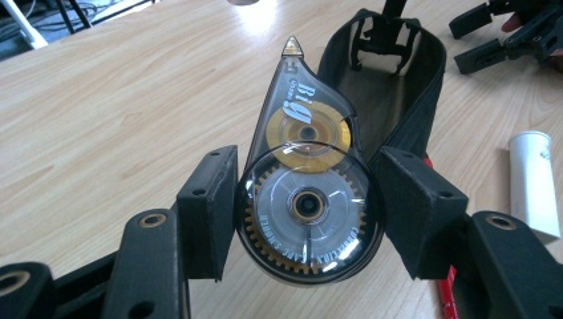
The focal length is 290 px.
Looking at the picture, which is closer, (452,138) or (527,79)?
(452,138)

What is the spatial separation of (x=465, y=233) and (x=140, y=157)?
0.238m

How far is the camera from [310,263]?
0.284 ft

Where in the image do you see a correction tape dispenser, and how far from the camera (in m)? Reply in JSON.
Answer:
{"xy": [307, 193], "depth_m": 0.091}

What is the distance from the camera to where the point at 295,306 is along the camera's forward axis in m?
0.173

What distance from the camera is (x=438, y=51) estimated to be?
19.9 cm

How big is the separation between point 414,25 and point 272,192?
0.739 ft

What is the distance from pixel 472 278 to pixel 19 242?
262mm

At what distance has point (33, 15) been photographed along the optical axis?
159.3cm

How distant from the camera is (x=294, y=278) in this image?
8.7 cm

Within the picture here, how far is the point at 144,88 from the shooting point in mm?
297

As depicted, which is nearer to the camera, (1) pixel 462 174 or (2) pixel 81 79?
(1) pixel 462 174

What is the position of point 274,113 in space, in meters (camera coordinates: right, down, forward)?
(-0.002, -0.018, 0.113)

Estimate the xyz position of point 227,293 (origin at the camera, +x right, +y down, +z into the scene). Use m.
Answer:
(-0.032, 0.083, 0.178)

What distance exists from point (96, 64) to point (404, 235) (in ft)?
1.201

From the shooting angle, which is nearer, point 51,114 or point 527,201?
point 527,201

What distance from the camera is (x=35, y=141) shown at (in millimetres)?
253

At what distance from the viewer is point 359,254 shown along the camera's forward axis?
0.287ft
